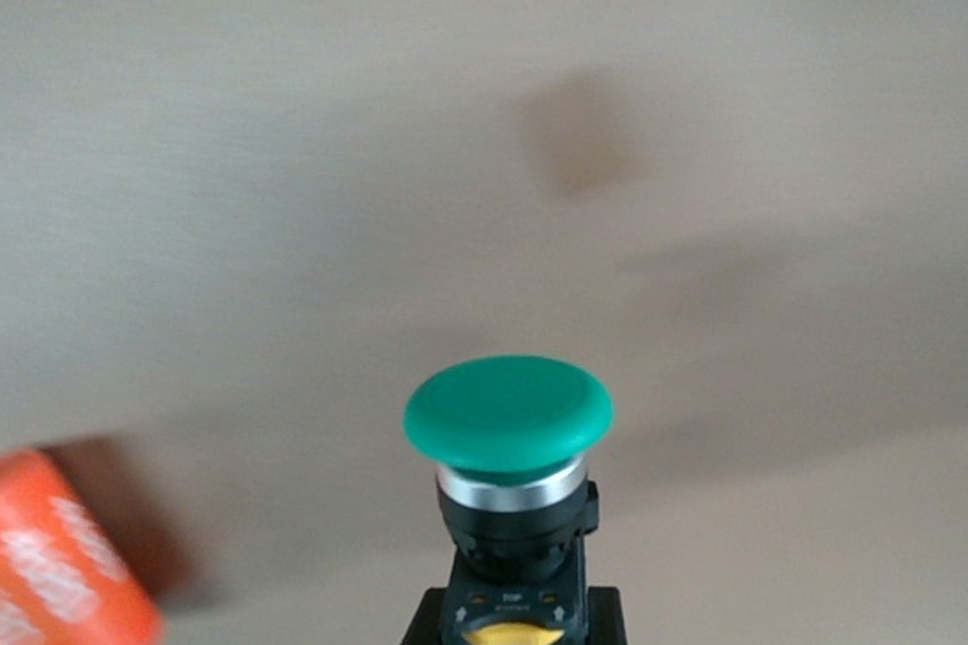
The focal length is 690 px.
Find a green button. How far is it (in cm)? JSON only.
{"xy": [499, 417], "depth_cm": 12.0}
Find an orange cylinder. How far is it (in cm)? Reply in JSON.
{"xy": [78, 624], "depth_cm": 23.4}
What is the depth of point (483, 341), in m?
0.21
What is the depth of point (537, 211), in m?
0.19
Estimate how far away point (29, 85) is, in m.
0.19
